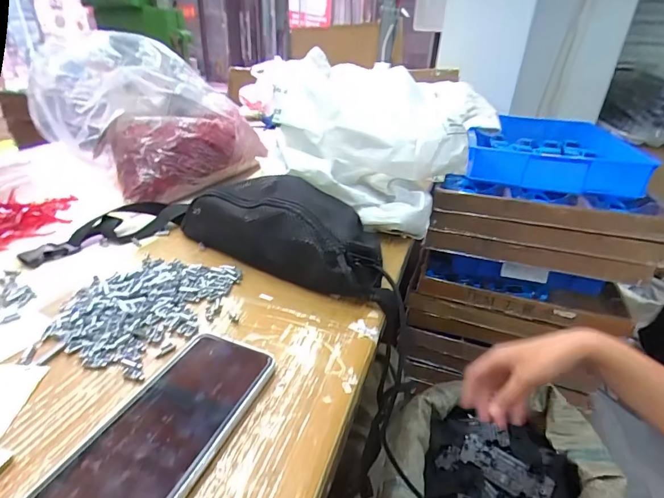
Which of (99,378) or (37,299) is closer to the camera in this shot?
(99,378)

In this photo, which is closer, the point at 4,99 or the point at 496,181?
the point at 496,181

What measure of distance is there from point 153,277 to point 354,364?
24.0cm

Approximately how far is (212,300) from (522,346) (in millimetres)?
331

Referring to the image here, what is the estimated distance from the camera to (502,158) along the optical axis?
83.3cm

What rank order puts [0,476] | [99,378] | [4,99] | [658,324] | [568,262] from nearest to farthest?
[0,476], [99,378], [568,262], [658,324], [4,99]

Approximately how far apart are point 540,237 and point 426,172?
40.8 cm

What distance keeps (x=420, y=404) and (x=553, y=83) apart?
148.4cm

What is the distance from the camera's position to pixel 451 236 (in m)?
0.87

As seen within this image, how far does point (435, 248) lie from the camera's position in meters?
0.89

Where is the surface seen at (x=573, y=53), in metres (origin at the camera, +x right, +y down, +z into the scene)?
(0.918, -0.743, 1.464)

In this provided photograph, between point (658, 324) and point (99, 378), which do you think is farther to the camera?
point (658, 324)

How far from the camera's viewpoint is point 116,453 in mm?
244

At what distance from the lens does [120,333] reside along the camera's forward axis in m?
0.34

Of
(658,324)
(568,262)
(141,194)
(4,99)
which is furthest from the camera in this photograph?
(4,99)

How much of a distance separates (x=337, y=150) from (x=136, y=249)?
294mm

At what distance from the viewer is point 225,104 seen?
648 millimetres

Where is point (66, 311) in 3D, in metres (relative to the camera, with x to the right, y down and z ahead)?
(-0.252, 0.059, 0.366)

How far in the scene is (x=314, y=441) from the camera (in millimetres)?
273

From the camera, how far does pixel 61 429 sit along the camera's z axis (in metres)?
0.27

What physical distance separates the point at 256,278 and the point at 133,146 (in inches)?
12.72

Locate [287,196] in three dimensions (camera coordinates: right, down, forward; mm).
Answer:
(-51, -60, 444)

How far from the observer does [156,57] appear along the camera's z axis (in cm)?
63.2
